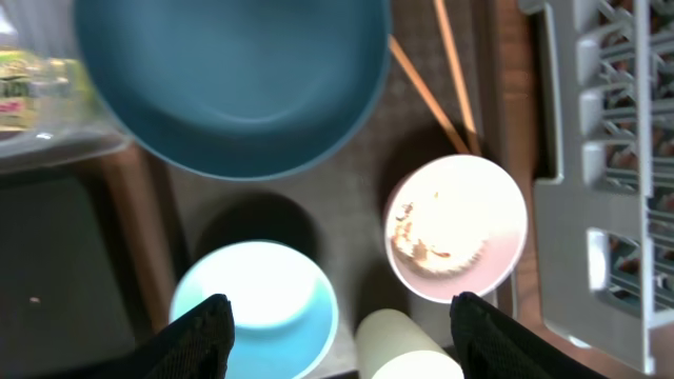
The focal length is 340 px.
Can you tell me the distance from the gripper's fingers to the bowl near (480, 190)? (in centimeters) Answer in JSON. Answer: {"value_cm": 23}
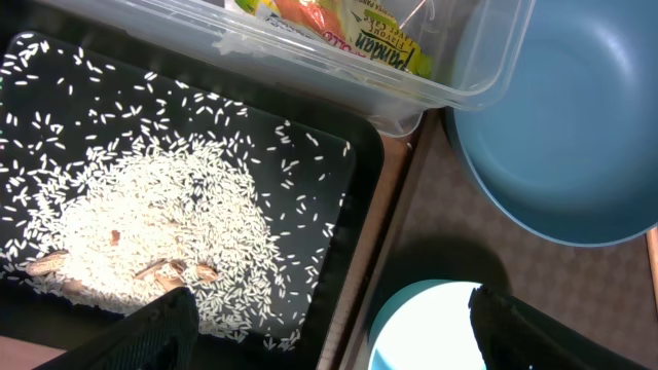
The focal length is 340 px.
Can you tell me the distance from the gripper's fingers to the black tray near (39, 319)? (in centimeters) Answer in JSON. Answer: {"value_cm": 23}
